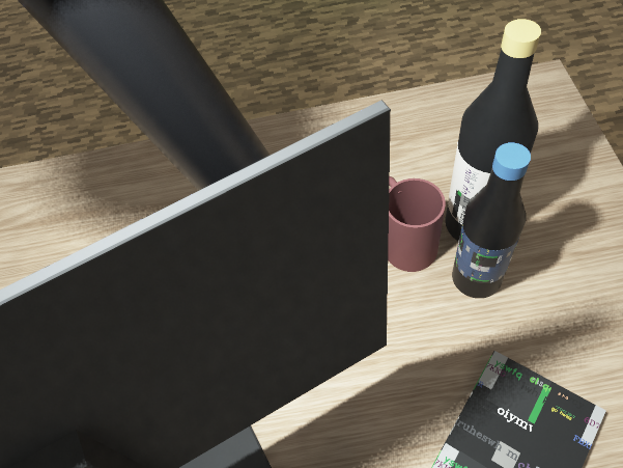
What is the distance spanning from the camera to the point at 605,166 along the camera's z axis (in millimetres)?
770

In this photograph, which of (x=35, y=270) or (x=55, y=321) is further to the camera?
(x=35, y=270)

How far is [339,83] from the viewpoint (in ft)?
6.591

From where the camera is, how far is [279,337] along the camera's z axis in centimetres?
42.7

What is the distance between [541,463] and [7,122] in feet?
6.918

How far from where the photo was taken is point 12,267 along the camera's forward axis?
30.90 inches

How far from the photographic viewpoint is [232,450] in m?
0.616

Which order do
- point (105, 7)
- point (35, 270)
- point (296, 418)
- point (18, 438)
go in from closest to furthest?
point (105, 7), point (18, 438), point (296, 418), point (35, 270)

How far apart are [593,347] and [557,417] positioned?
99 millimetres

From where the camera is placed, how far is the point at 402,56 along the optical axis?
2.047m

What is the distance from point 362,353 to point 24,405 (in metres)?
0.310

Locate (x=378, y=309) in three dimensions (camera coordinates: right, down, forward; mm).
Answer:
(57, 64, 487)

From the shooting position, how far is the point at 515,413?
0.607m

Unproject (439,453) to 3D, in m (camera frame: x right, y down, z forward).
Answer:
(0.132, 0.227, 0.595)

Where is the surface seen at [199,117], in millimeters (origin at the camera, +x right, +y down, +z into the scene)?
(-75, -78, 385)

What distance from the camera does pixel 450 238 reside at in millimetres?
737

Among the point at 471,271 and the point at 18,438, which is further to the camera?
the point at 471,271

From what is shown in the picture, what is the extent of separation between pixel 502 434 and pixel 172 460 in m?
0.334

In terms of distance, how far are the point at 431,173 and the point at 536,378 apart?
30.4 cm

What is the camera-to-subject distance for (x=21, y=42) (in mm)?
2324

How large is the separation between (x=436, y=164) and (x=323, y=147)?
545 mm

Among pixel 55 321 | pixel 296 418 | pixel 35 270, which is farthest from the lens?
pixel 35 270

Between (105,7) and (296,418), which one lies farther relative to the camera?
(296,418)
